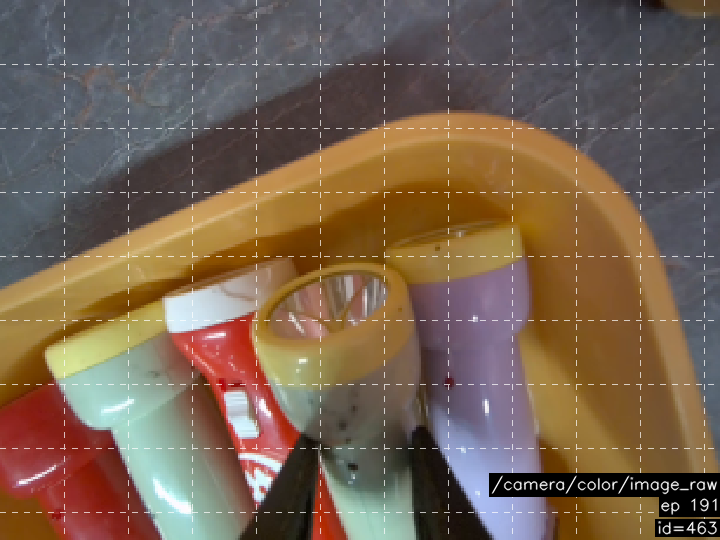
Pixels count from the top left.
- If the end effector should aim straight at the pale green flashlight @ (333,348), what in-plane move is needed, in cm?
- Correction is 0.7 cm to the left and 4.1 cm up.
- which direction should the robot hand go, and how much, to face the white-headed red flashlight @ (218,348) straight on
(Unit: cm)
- Translate 4.7 cm to the left and 2.2 cm up.
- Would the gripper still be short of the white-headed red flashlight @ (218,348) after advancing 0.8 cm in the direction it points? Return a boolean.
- True
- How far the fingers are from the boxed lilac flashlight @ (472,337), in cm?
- approx 4.7 cm
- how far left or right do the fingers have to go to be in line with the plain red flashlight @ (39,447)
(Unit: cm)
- From here, 11.7 cm to the left.
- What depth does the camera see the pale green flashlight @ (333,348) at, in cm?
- I'd say 7.2 cm.
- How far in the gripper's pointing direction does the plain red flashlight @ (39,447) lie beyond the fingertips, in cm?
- Around 1.2 cm forward.
